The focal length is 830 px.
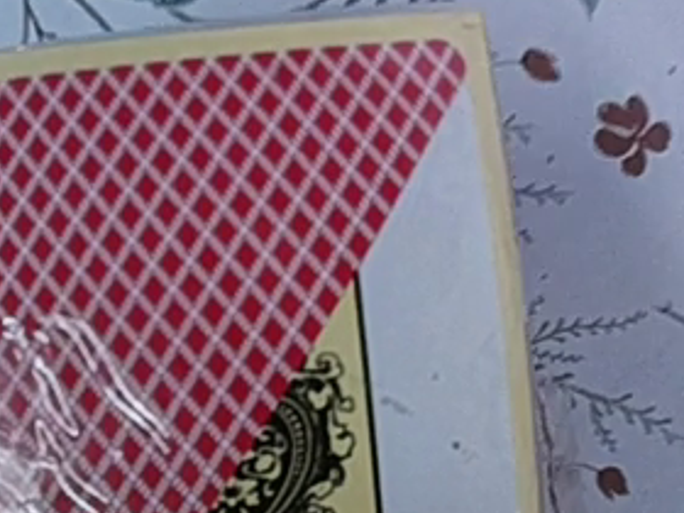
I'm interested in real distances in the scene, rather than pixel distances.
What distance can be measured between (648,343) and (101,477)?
115mm

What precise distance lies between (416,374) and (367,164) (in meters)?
0.022

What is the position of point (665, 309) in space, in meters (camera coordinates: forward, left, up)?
(0.158, -0.064, -0.011)

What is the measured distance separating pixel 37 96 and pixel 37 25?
82mm

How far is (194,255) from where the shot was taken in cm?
8.2

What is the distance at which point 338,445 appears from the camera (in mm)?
81

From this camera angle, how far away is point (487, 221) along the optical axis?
8.5 cm

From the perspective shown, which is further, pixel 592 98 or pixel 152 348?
pixel 592 98

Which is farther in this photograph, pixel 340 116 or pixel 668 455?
pixel 668 455

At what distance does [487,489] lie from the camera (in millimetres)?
82

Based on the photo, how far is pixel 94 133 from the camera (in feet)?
0.269

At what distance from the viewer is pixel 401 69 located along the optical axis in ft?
0.282

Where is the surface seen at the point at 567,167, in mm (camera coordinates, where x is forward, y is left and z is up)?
(160, -45, 17)

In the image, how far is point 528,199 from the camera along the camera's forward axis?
6.23 inches

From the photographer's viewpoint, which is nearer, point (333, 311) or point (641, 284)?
point (333, 311)

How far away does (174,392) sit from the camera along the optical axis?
80 millimetres

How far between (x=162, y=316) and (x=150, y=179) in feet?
0.045
